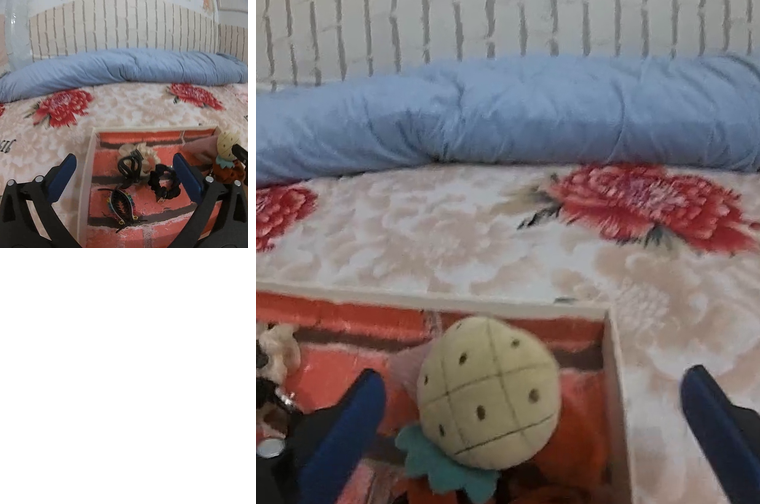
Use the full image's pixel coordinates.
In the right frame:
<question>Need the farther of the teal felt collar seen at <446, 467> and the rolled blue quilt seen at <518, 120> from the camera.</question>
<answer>The rolled blue quilt.</answer>
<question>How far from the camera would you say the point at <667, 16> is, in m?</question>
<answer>Approx. 0.795 meters.</answer>
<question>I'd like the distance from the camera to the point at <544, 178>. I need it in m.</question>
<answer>Approx. 0.524 meters.</answer>
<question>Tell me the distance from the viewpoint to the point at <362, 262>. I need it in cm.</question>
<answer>Approx. 35.1 centimeters.</answer>
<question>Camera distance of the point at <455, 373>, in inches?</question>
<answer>Approx. 5.2 inches.</answer>
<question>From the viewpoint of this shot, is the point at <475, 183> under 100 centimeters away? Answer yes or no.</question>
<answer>Yes.</answer>
